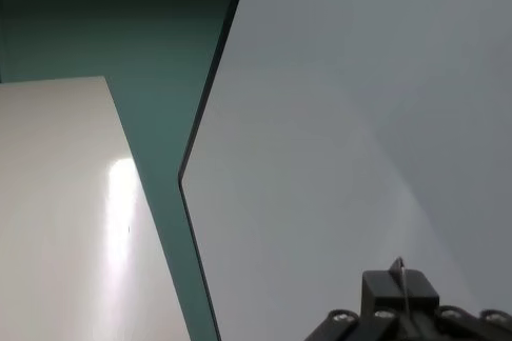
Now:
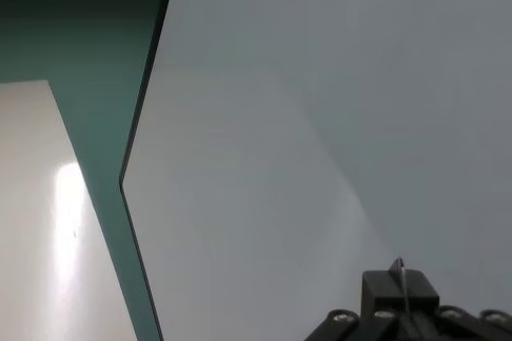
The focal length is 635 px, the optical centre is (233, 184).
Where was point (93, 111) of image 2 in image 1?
[147, 107]
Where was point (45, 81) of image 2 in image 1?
[102, 77]
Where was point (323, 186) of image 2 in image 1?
[408, 192]
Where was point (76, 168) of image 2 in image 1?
[130, 164]
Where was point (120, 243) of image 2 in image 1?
[172, 239]
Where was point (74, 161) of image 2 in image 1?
[129, 156]
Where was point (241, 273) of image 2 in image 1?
[309, 277]
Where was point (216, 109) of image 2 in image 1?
[287, 109]
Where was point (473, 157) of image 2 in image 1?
out of view
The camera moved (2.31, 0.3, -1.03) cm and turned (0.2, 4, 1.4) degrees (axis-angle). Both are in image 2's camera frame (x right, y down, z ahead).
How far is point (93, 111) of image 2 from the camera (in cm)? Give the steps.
Match in image 1: (147, 107)
Lens distortion: small
Corrected for the turn = (147, 107) rotated by (-0.2, -4, -1.4) degrees = (100, 111)
Disparity in x = 100 - 93 = 7 px, too small to triangulate
Depth: about 204.6 cm
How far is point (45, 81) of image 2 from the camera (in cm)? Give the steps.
Match in image 1: (102, 77)
Lens distortion: small
Corrected for the turn = (102, 77) rotated by (-0.2, -4, -1.4) degrees = (53, 81)
Disparity in x = 53 - 45 = 8 px, too small to triangulate
Depth: about 196.7 cm
